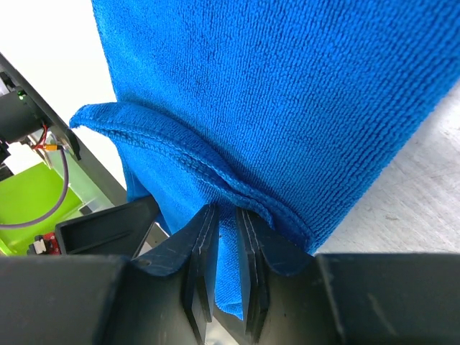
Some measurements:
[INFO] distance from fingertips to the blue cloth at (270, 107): 2.8 in
